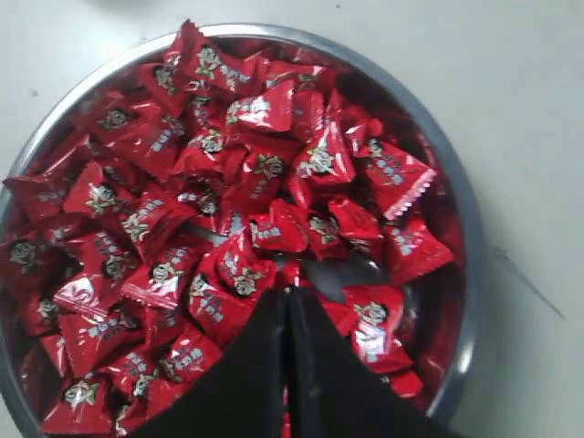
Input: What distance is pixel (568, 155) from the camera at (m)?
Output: Its depth is about 0.224 m.
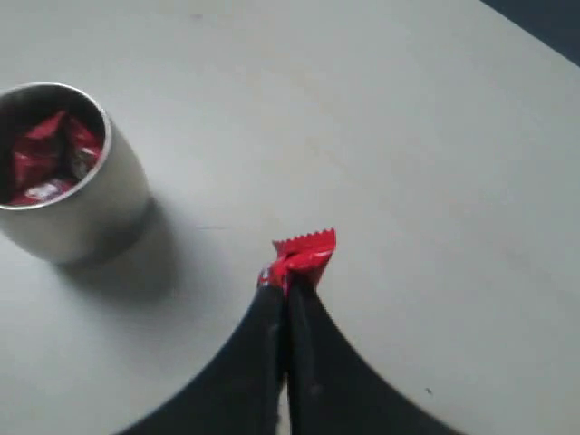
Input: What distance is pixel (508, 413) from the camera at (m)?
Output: Its depth is about 0.222 m.
